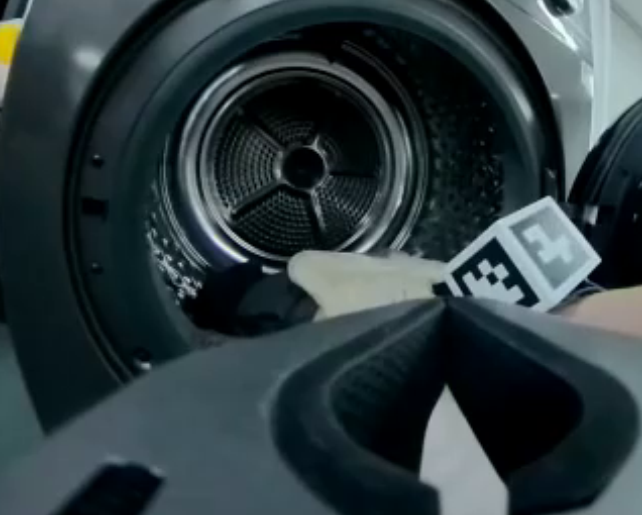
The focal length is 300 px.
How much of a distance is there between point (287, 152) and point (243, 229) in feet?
0.62

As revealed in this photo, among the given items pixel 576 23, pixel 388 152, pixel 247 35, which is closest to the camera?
pixel 247 35

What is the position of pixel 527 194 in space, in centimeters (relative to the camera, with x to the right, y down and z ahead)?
(23.2, -6.0, 29.0)

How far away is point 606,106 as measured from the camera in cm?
119.7

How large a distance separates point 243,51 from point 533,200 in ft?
1.07

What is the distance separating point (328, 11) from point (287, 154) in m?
0.48

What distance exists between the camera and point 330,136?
662 mm

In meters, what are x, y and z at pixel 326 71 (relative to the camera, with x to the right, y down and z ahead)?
(-0.013, -0.393, 0.595)

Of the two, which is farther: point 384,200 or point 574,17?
point 384,200

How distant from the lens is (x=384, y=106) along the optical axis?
2.087ft

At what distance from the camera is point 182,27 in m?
0.17

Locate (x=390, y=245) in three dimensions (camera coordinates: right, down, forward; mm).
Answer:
(164, -25, 744)

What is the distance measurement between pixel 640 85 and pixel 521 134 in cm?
309.3

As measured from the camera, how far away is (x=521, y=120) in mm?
246

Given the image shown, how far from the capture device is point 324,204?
2.336 feet

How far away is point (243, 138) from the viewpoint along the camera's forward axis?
2.081 feet

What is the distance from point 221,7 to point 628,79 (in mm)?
3082

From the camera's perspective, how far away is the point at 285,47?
55.6 centimetres

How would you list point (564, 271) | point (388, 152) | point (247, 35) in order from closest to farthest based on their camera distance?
1. point (564, 271)
2. point (247, 35)
3. point (388, 152)

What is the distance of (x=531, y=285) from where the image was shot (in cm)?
16.0

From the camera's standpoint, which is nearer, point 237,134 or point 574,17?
point 574,17

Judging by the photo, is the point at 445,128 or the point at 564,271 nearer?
the point at 564,271

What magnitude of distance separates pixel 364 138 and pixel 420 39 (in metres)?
0.48
